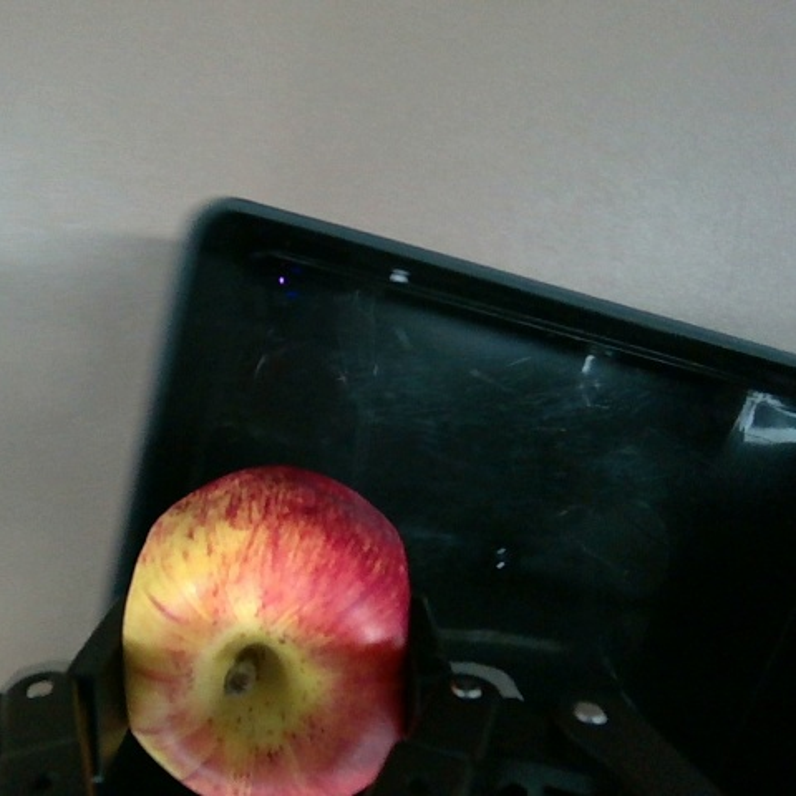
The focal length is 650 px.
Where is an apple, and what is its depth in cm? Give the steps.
Location: (269, 634)
Opposite edges: (123, 630), (408, 630)
Apparent size = 408 − 123 = 285 px
Actual size ≈ 6.1 cm
Depth = focal length × actual size / apparent size = 650 × 6.1 / 285 = 13.9 cm
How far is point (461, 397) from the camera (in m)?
0.287
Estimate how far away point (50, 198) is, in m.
0.273
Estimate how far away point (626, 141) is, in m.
0.267
